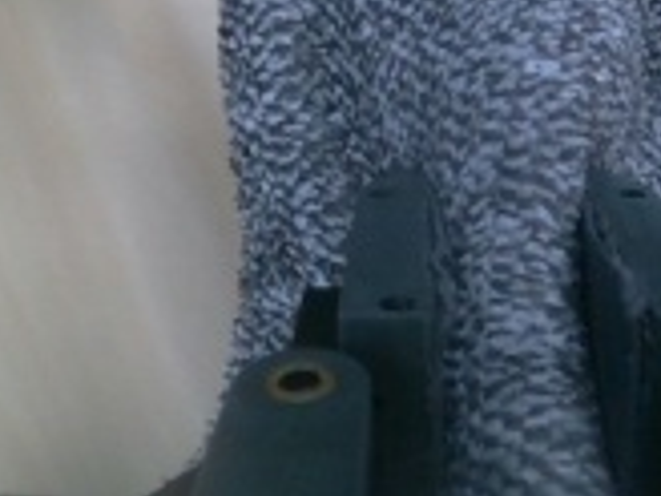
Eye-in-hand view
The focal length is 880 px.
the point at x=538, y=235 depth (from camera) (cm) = 8
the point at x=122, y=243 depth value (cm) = 19
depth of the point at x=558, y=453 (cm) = 7
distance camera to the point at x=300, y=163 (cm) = 10
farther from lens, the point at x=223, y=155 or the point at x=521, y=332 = point at x=223, y=155
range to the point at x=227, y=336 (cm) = 18
